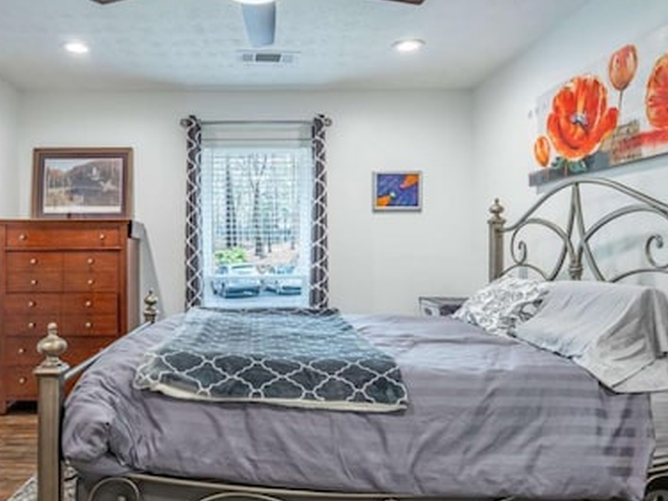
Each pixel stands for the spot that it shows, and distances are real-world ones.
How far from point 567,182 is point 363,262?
172 centimetres

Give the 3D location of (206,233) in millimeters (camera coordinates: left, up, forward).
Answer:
(1053, 136, 4355)

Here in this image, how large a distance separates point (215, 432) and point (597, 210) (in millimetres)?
2333

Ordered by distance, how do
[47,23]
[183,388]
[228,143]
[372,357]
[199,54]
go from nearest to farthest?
[183,388] → [372,357] → [47,23] → [199,54] → [228,143]

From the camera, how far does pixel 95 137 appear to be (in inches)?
166

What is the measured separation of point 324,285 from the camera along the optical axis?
4.36 metres

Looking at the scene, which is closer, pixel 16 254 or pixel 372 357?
pixel 372 357

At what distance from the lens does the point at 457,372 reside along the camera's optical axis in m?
1.88

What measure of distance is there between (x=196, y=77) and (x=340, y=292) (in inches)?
79.2

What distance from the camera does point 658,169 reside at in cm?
264

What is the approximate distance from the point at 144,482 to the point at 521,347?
5.13 feet

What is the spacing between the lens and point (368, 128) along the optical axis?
14.9 feet

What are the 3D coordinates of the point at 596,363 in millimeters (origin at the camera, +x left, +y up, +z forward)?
(-871, -387, 1968)

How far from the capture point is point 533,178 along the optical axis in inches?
143

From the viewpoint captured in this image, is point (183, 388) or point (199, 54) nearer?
point (183, 388)

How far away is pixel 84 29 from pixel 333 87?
6.44ft

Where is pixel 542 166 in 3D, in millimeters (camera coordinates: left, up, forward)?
(-1234, 502, 3528)

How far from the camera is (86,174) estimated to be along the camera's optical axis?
4.20 meters

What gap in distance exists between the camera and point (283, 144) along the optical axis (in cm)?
445

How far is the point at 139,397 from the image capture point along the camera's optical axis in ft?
5.44

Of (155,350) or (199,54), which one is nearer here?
(155,350)

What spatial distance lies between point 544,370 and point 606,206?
1.40 meters

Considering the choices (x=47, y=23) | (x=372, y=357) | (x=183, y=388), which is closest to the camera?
(x=183, y=388)
